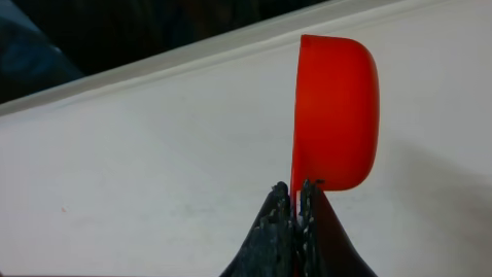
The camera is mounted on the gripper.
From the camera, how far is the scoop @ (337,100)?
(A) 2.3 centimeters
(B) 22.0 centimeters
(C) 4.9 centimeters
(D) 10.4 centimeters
D
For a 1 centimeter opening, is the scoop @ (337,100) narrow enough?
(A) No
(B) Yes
A
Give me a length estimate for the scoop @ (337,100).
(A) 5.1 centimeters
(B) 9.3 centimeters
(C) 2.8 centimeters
A
